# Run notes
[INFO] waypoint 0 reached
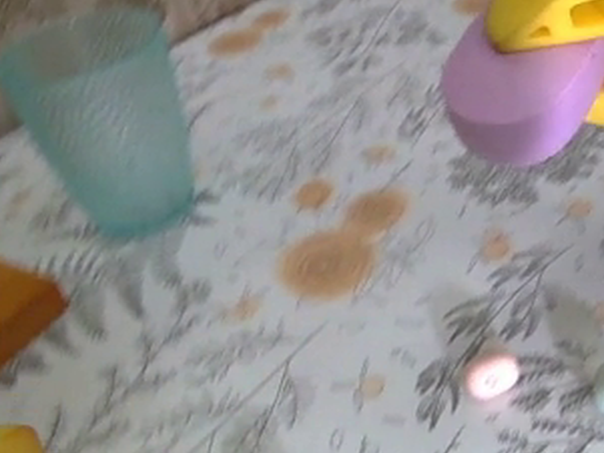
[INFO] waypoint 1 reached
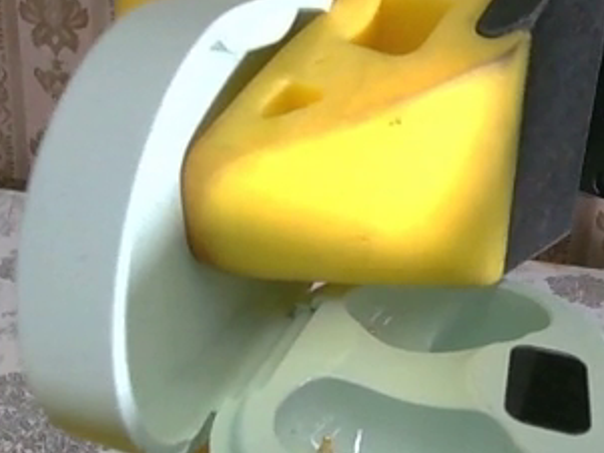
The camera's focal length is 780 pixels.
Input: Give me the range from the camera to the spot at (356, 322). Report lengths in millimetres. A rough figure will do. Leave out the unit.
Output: 87
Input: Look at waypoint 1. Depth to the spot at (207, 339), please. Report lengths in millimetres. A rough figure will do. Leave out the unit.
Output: 79
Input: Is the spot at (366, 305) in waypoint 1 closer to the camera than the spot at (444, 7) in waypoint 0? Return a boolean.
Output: true
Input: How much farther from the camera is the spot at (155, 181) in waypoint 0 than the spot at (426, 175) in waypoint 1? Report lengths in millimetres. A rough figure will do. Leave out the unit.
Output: 317
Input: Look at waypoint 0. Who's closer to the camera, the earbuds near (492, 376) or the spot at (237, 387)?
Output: earbuds near (492, 376)
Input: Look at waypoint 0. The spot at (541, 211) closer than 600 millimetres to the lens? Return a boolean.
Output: true
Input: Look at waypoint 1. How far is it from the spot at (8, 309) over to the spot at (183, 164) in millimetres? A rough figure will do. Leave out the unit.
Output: 550
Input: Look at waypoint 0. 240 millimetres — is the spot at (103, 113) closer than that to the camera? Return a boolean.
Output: false
